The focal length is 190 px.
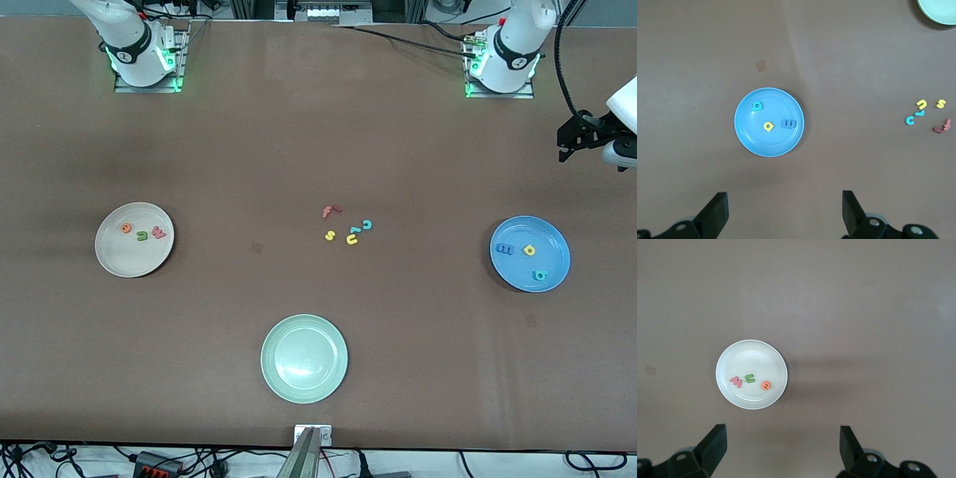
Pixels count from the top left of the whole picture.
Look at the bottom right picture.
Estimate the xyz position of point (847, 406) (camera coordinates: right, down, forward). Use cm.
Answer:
(14.6, 14.2, 57.1)

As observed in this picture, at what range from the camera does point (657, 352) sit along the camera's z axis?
0.55 m

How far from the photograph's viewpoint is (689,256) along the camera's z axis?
1.672 ft

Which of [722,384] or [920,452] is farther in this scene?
[920,452]

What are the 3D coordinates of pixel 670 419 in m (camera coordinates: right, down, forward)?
(-0.384, 0.183, 0.579)

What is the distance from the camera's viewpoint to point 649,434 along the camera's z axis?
1.923ft

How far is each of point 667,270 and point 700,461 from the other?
0.58m

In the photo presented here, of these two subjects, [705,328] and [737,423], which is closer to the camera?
[705,328]

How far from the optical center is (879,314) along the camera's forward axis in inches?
20.95

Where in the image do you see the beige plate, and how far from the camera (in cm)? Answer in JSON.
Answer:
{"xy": [752, 353], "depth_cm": 54.5}

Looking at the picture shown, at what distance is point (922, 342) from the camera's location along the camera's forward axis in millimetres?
543

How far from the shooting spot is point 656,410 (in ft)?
1.89

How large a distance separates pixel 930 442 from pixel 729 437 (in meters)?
0.61

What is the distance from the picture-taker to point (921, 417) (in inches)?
22.63

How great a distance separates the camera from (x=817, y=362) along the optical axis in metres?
0.55

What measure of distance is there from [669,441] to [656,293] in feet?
1.43

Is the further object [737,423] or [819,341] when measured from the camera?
[737,423]

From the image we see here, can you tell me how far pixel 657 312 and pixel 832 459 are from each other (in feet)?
2.20
